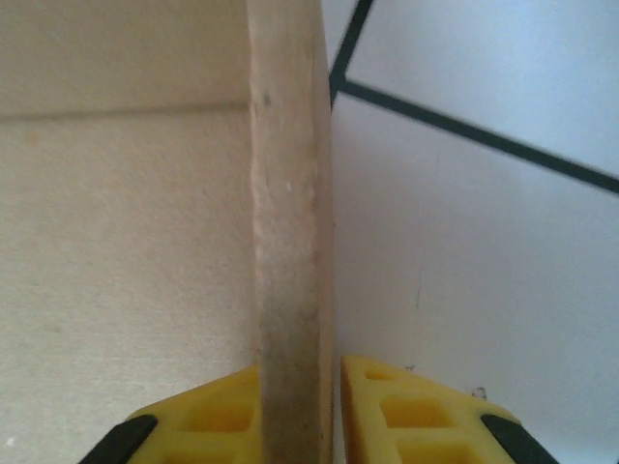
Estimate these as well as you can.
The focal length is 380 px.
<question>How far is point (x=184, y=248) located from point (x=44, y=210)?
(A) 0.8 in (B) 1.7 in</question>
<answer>(B)</answer>
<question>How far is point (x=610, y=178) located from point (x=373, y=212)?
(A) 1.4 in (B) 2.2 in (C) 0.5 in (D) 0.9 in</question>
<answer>(B)</answer>
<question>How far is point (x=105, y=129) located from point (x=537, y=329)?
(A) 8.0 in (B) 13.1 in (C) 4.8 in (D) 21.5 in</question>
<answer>(C)</answer>
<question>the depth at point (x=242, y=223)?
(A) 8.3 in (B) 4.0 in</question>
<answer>(B)</answer>
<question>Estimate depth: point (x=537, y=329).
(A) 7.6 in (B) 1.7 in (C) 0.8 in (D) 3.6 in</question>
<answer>(D)</answer>
